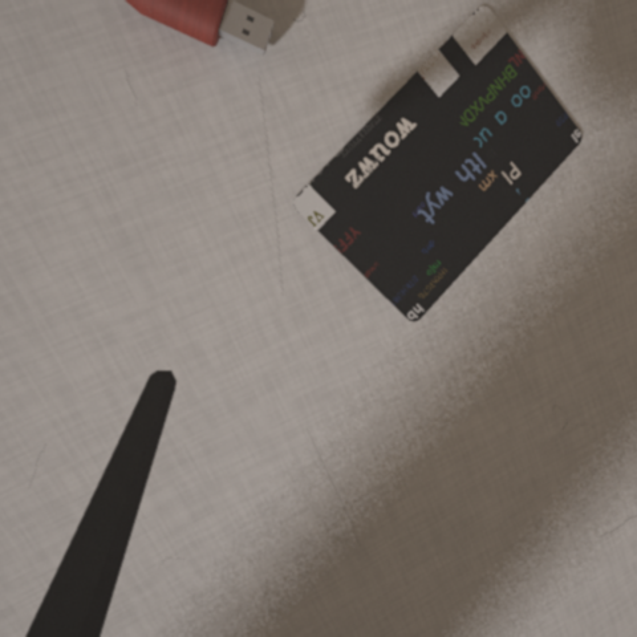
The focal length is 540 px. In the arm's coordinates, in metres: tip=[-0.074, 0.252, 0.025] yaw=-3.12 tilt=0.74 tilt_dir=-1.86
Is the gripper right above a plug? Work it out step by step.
Plug: at (210, 20)
Spot straight below the gripper: (360, 329)
Error right in the image ≈ -0.042 m
Error up in the image ≈ 0.081 m
Image right, in the arm's axes = (cos(yaw), sin(yaw)) = (cos(-3.12), sin(-3.12)) = (-1.000, -0.022)
Image up, in the arm's axes = (-sin(yaw), cos(yaw)) = (0.022, -1.000)
Move = error right · image right + error up · image up = -0.042 · (-1.000, -0.022) + 0.081 · (0.022, -1.000) = (0.044, -0.080) m
Target = tip + move = (-0.074, 0.252) + (0.044, -0.080) = (-0.030, 0.172) m
Distance to move = √(0.044² + (-0.080)²) = 0.091 m
Lined up (within 0.02 m)? 0.091 ≥ 0.02, so no
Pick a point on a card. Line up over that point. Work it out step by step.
Card: at (441, 166)
Spot straight below the gripper: (360, 329)
Error right in the image ≈ 0.025 m
Error up in the image ≈ 0.050 m
Image right, in the arm's axes = (cos(yaw), sin(yaw)) = (cos(-3.12), sin(-3.12)) = (-1.000, -0.022)
Image up, in the arm's axes = (-sin(yaw), cos(yaw)) = (0.022, -1.000)
Move = error right · image right + error up · image up = 0.025 · (-1.000, -0.022) + 0.050 · (0.022, -1.000) = (-0.024, -0.051) m
Target = tip + move = (-0.074, 0.252) + (-0.024, -0.051) = (-0.098, 0.201) m
Distance to move = √((-0.024)² + (-0.051)²) = 0.056 m
Lined up already (within 0.02 m)? 0.056 ≥ 0.02, so no
